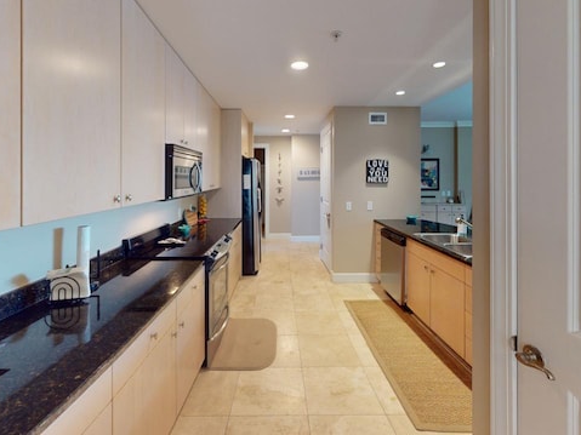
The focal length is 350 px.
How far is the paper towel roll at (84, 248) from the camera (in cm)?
181.5
